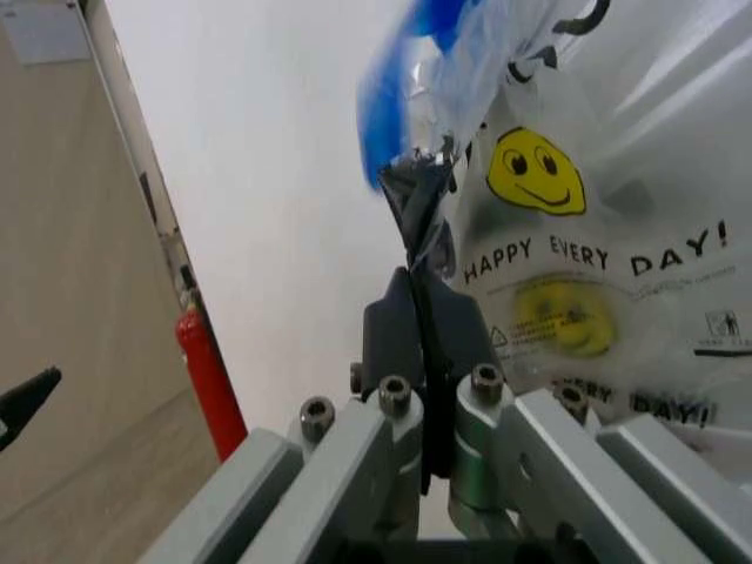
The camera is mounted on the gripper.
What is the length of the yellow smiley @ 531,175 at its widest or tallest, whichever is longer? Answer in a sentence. The maximum extent of the yellow smiley @ 531,175 is roughly 8.3 centimetres.
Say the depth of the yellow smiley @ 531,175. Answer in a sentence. The photo places the yellow smiley @ 531,175 at a depth of 35.9 centimetres.
